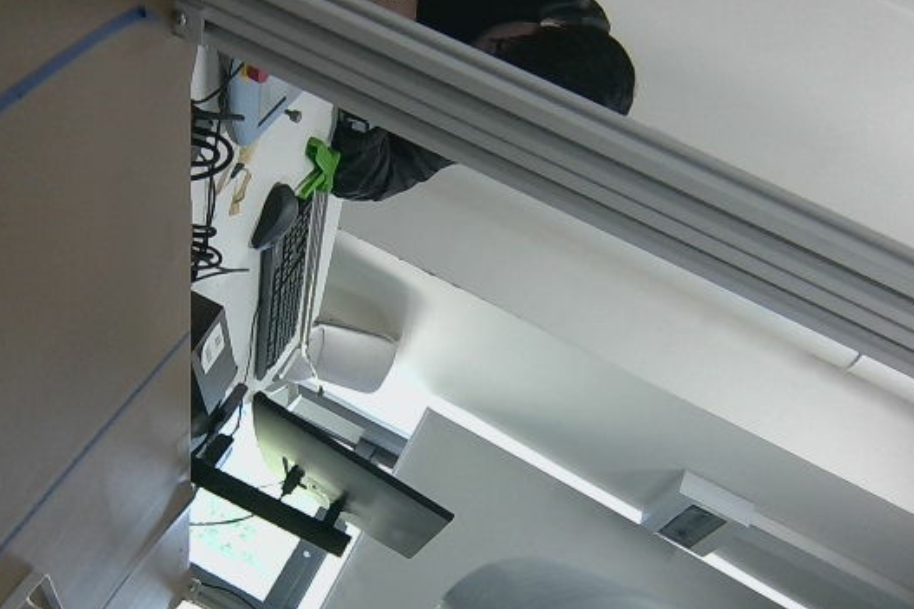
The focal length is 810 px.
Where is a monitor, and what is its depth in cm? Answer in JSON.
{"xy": [389, 510], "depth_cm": 118.7}
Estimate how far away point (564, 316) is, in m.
2.44
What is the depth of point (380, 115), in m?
0.51
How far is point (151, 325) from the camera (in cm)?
74.3
